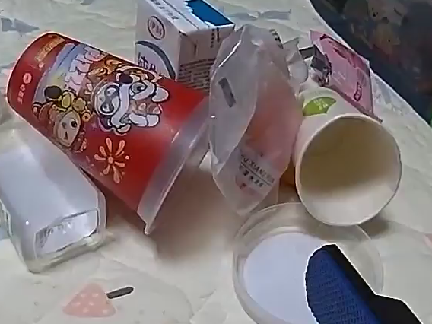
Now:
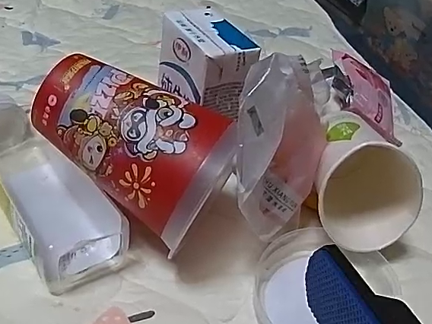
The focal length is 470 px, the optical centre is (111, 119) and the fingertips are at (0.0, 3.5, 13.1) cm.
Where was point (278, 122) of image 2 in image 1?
[251, 95]
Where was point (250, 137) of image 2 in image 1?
[222, 109]
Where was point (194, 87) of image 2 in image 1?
[169, 65]
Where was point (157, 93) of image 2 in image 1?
[130, 68]
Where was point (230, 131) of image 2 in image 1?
[203, 105]
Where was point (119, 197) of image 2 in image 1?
[94, 172]
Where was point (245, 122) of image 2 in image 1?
[217, 94]
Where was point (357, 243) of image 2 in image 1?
[336, 217]
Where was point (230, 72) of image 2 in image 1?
[204, 49]
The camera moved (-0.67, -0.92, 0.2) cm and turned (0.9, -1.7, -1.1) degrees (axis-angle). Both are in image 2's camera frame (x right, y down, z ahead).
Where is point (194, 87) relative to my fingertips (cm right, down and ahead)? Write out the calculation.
Same point in image 1: (169, 65)
Lens distortion: too large to triangulate
Depth by eye ≈ 29.8 cm
Right of the camera = (x − centre x) × depth ÷ focal length = (194 − 111) × 29.8 ÷ 470 = 5.3 cm
Down from the camera = (y − centre y) × depth ÷ focal length = (87 − 119) × 29.8 ÷ 470 = -2.0 cm
From the fingertips = (right, down, depth) − fingertips = (5.3, -2.0, 29.8) − (0.0, 3.5, 13.1) = (5.3, -5.5, 16.7) cm
Is that point where the fingertips would close? no
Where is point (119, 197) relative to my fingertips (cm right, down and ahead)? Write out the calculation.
Same point in image 1: (94, 172)
Lens distortion: small
With the camera's turn undone = (94, 172) rotated by (-0.9, 1.7, 1.1) degrees = (107, 179)
Shift in y = 179 − 197 = -18 px
Pixels from centre = 179 − 119 = 60 px
Depth = (focal length × move down − pixels from centre × move ahead) ÷ shift = (470 × (-0.92) − 60 × 0.2) ÷ (-18) = (-432.4 − 12) ÷ (-18) = -444.4 ÷ (-18) = 24.7 cm
Right of the camera = (x − centre x) × depth ÷ focal length = (119 − 111) × 24.7 ÷ 470 = 0.4 cm
Down from the camera = (y − centre y) × depth ÷ focal length = (197 − 119) × 24.7 ÷ 470 = 4.1 cm
From the fingertips = (right, down, depth) − fingertips = (0.4, 4.1, 24.7) − (0.0, 3.5, 13.1) = (0.4, 0.6, 11.6) cm
Is that point where the fingertips would close? no
